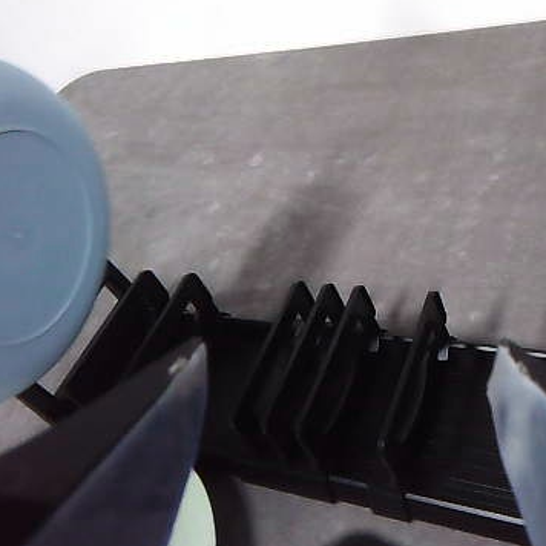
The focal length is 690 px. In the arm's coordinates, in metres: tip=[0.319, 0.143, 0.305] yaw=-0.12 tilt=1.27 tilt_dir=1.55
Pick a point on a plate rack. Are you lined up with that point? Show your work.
Plate rack: at (355, 411)
Spot straight below the gripper: below the picture
Gap right in the picture ≈ -0.080 m
Gap up in the picture ≈ 0.199 m
Picture right, in the arm's axes = (cos(yaw), sin(yaw)) = (cos(-0.12), sin(-0.12)) = (0.993, -0.120)
Picture up, in the arm's axes = (-sin(yaw), cos(yaw)) = (0.120, 0.993)
Move = gap right × picture right + gap up × picture up = -0.080 × (0.993, -0.120) + 0.199 × (0.120, 0.993) = (-0.056, 0.207) m
New position = tip + move = (0.319, 0.143) + (-0.056, 0.207) = (0.263, 0.350) m
Length of the move = √((-0.056)² + 0.207²) = 0.214 m
Lined up (within 0.02 m)? 0.214 ≥ 0.02, so no
